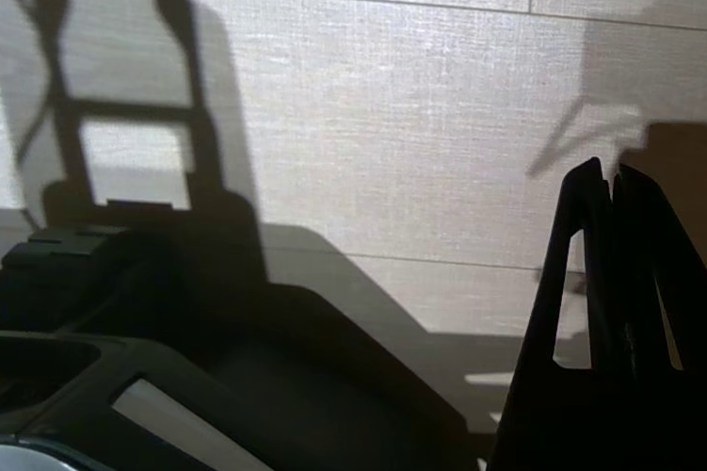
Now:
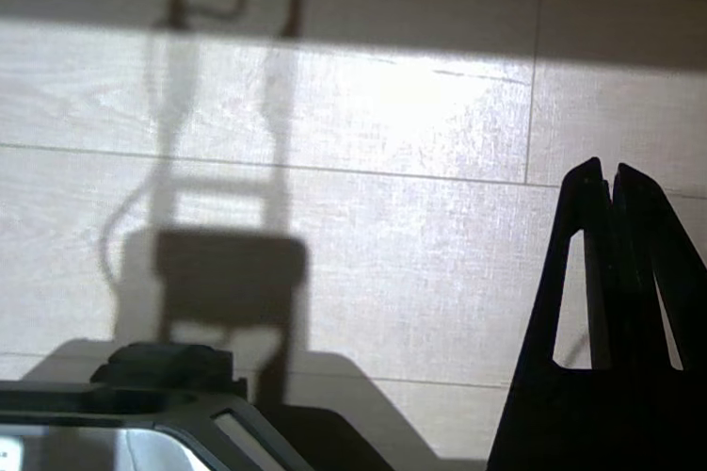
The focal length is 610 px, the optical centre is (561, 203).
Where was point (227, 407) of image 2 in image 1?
[137, 371]
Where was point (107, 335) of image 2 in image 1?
[15, 202]
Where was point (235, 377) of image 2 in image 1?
[184, 253]
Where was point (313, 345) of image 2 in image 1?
[270, 216]
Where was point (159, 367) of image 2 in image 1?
[74, 276]
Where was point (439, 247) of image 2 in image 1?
[416, 99]
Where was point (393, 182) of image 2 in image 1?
[345, 8]
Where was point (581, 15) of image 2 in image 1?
out of view
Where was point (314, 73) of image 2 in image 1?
out of view
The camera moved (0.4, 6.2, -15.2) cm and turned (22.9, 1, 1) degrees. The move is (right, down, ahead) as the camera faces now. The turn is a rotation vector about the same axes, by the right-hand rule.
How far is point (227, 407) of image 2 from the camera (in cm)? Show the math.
Match in image 1: (137, 371)
Lens distortion: small
Corrected for the turn = (137, 371) rotated by (-22.9, -1, -1) degrees = (25, 701)
Disparity in y = 701 - 407 = 294 px
Pixels from centre = 701 - 203 = 498 px
Depth = (focal length × move down - pixels from centre × move ahead) / disparity = (610 × 6.2 - 498 × (-15.2)) / 294 = (3782 - (-7569.6)) / 294 = 11351.6 / 294 = 38.6 cm
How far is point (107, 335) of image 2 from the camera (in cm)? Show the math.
Match in image 1: (15, 202)
Lens distortion: small
Corrected for the turn = (15, 202) rotated by (-22.9, -1, -1) degrees = (-52, 473)
Disparity in x = -52 - 107 = -159 px
Pixels from centre = -52 - 561 = -613 px
Depth = (focal length × move right - pixels from centre × move ahead) / disparity = (610 × 0.4 - (-613) × (-15.2)) / (-159) = (244 - 9317.6) / (-159) = -9073.6 / (-159) = 57.1 cm
